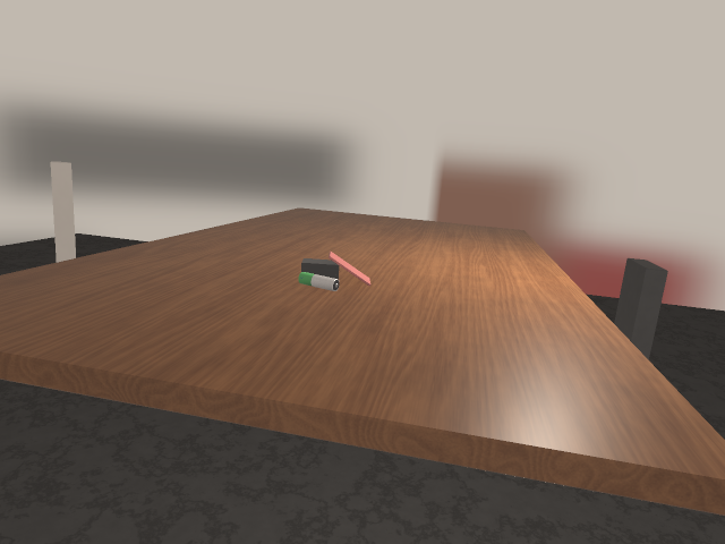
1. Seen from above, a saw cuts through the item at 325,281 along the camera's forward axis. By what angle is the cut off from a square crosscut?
about 30°
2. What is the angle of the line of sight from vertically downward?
about 77°
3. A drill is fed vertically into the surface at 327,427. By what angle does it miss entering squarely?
about 90°
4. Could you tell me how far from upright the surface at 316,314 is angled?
about 90°
